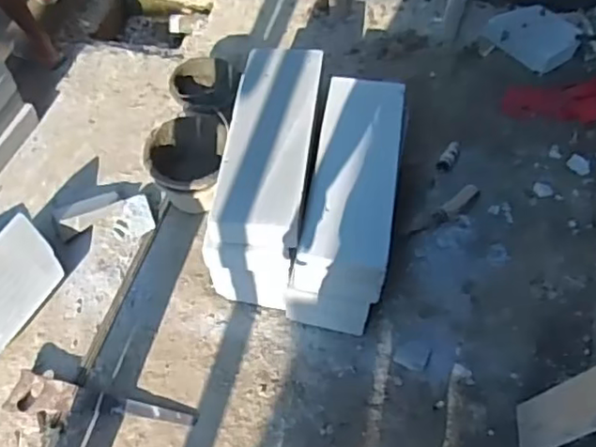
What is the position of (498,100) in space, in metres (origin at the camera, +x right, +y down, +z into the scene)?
(0.625, -0.382, 2.031)

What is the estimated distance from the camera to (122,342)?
158.4cm

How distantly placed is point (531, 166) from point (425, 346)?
2.179 feet

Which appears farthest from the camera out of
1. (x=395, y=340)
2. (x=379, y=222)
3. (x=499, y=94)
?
(x=499, y=94)

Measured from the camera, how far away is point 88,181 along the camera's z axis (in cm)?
188.8

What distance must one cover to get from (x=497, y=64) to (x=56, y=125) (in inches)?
56.74

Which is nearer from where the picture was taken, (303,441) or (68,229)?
(303,441)

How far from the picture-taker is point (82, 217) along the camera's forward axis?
68.39 inches

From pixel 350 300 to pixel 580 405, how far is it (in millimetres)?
505

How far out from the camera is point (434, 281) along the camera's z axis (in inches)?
65.18

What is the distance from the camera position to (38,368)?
1.53m

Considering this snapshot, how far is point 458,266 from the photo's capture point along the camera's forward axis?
1689 millimetres

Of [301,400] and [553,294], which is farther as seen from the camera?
[553,294]

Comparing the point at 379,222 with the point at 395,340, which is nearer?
the point at 379,222

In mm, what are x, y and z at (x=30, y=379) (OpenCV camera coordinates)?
(-638, 373, 1485)

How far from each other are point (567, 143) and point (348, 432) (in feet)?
3.46

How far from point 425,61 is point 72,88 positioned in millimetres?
1193

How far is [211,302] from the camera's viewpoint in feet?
5.41

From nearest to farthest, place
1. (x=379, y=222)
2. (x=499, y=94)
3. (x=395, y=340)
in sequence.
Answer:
(x=379, y=222), (x=395, y=340), (x=499, y=94)

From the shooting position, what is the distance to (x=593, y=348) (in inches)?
60.82

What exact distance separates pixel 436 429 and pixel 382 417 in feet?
0.40

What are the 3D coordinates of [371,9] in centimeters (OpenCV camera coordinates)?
(26.4, -77.5, 233.2)

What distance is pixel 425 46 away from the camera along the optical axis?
87.12 inches
